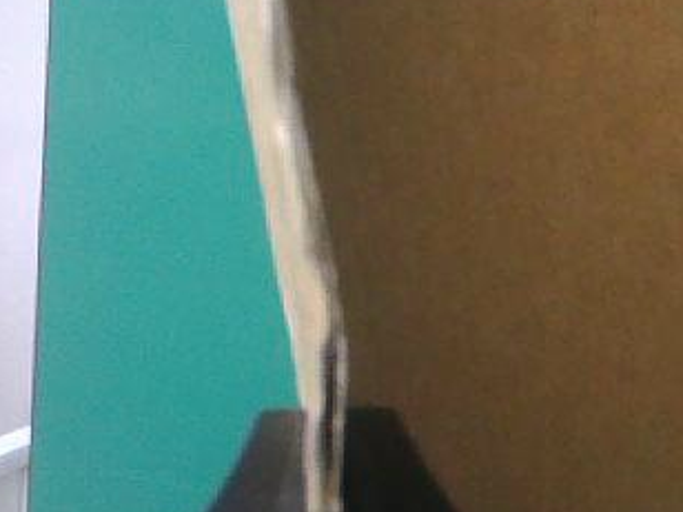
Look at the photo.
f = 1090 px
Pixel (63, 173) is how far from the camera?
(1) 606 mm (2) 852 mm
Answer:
1
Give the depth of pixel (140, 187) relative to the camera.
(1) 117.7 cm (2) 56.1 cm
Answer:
2
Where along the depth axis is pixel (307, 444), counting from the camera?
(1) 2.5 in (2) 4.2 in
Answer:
2
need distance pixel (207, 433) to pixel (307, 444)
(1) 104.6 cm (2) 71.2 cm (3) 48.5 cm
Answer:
3
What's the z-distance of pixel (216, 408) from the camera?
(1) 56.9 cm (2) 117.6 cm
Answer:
1
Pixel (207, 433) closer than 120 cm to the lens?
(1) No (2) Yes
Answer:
2
